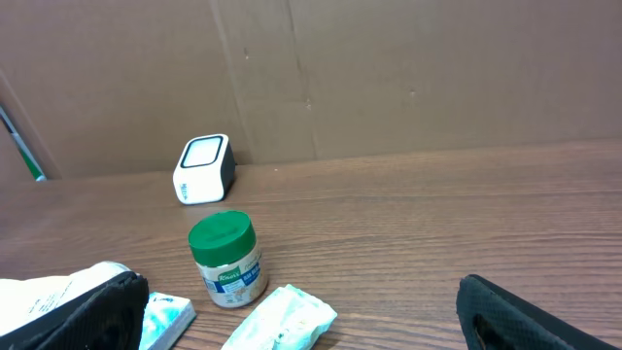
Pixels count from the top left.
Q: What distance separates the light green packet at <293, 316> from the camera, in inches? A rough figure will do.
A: Depth: 11 in.
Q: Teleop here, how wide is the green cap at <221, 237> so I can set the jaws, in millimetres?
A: Maybe 61 mm.
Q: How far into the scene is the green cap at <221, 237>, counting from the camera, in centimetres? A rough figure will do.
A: I'd say 31 cm.
